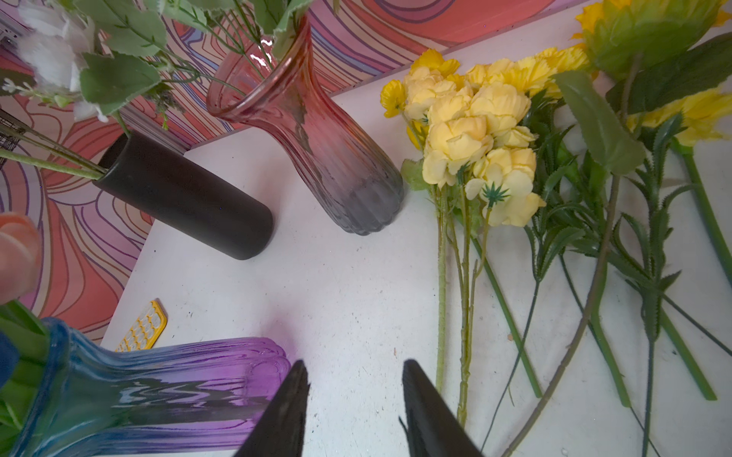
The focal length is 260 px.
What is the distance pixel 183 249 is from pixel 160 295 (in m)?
0.10

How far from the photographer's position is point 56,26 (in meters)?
0.16

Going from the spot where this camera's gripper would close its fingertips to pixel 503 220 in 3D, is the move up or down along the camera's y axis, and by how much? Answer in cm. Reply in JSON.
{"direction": "up", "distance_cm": 5.7}

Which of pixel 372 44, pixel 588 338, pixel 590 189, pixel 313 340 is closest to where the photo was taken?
pixel 588 338

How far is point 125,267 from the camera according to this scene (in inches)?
26.46

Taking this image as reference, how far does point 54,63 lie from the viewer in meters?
0.16

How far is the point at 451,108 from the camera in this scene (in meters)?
0.25

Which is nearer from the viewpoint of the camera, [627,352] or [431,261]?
[627,352]

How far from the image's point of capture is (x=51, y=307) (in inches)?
21.79

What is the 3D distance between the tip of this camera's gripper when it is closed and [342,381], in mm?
223

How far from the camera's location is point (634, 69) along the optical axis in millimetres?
200

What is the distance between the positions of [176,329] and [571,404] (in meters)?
0.56

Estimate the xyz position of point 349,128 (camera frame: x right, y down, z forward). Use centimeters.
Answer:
(-0.4, -9.1, 25.0)

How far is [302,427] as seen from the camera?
82mm

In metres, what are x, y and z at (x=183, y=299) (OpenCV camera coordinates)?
(-0.324, 0.127, 0.489)

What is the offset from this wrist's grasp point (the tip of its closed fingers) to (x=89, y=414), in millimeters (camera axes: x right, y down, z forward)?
(-168, 60, 67)

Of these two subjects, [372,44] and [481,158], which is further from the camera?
[372,44]

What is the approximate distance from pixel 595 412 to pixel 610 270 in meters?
0.10

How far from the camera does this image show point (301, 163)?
0.25m

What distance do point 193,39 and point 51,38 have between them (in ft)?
1.40

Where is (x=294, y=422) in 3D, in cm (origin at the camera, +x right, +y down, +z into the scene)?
(-1.6, 5.0, 7.0)

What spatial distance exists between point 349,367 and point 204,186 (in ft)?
1.00

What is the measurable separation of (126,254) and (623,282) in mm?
944

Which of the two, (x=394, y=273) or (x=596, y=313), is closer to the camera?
(x=596, y=313)

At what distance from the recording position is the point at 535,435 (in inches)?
7.86

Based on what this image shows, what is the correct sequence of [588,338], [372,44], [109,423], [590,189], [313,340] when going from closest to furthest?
[109,423] → [588,338] → [590,189] → [313,340] → [372,44]

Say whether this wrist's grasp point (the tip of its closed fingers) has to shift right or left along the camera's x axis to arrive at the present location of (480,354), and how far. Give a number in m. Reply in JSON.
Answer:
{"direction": "right", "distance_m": 0.118}
